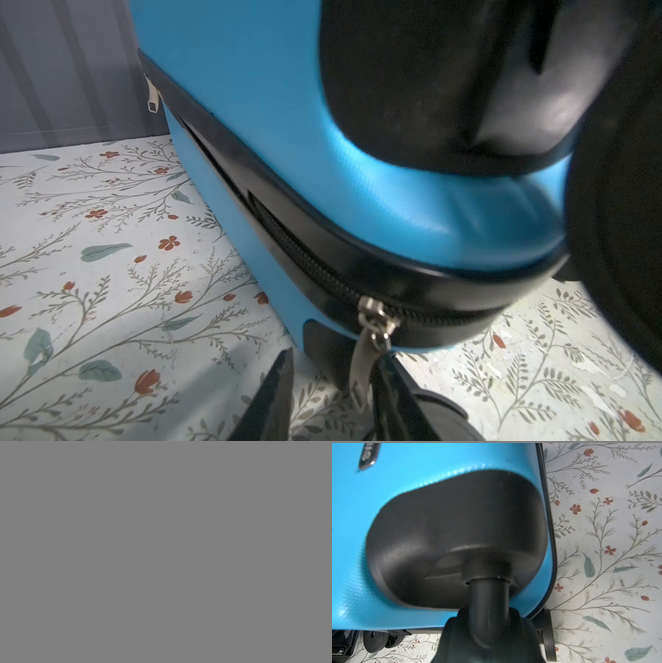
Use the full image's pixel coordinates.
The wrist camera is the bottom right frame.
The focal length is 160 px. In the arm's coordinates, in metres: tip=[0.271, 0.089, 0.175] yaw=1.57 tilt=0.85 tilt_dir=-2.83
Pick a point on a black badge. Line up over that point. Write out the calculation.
Black badge: pixel (371, 446)
Spot straight below the gripper: (522, 631)
Gap right in the image ≈ -0.049 m
Gap up in the image ≈ 0.105 m
Image right, in the arm's axes = (cos(yaw), sin(yaw)) = (cos(1.57), sin(1.57)) = (0.001, 1.000)
Image up, in the arm's axes = (-sin(yaw), cos(yaw)) = (-1.000, 0.001)
Move = gap right · image right + gap up · image up = -0.049 · (0.001, 1.000) + 0.105 · (-1.000, 0.001) = (-0.105, -0.049) m
New position = tip + move = (0.271, 0.089) + (-0.105, -0.049) = (0.166, 0.040) m
Distance to move = √((-0.105)² + (-0.049)²) = 0.116 m
Lined up before moving (within 0.02 m)? 0.116 ≥ 0.02, so no
